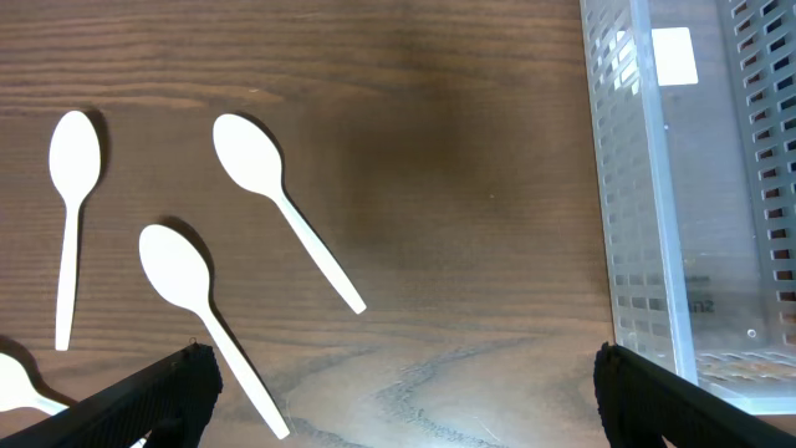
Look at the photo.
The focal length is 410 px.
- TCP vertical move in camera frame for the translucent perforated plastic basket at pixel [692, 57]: up
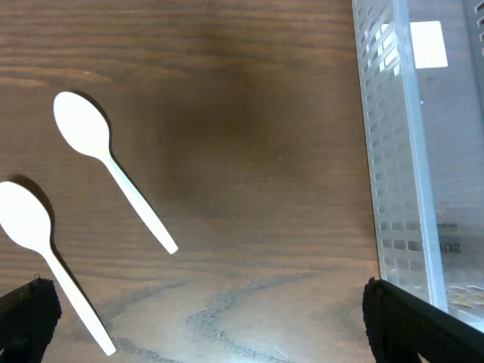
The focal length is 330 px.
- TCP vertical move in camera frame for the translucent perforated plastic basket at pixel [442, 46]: up
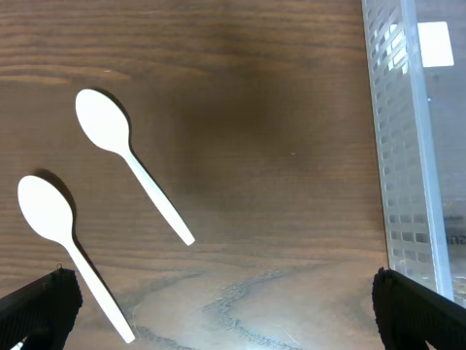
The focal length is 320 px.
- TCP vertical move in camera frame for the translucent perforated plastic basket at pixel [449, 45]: up
